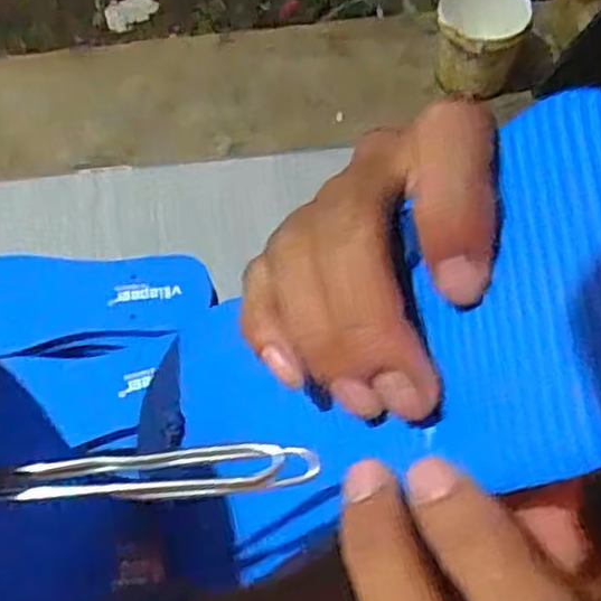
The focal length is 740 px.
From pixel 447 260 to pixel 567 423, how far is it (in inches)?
1.58

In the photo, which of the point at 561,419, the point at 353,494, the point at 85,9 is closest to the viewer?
the point at 561,419

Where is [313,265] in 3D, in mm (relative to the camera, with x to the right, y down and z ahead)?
(3, -8, 168)

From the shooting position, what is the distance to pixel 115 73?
3.445ft

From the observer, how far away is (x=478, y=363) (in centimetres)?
15.3

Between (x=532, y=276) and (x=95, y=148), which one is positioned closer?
(x=532, y=276)

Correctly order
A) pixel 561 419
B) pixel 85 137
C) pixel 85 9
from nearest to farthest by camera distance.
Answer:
pixel 561 419 → pixel 85 137 → pixel 85 9

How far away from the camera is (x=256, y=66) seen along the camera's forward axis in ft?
3.50

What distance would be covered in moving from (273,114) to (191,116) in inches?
4.50

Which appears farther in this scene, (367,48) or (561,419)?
(367,48)

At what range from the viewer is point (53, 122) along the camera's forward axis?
3.371 feet

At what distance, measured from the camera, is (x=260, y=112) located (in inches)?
41.19

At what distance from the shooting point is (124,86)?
1.04 meters

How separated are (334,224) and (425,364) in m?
0.04

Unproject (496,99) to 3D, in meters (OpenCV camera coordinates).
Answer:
(0.278, -0.286, 1.031)

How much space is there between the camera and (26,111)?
1028 mm

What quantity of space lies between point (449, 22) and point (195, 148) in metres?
0.38

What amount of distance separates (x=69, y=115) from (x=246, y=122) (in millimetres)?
241

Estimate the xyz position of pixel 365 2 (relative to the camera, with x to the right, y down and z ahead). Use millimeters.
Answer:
(115, -528, 1296)

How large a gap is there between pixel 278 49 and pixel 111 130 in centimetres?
27.0

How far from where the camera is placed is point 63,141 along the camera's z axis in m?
1.03

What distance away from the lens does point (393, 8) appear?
130.5cm

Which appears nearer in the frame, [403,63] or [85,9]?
[403,63]
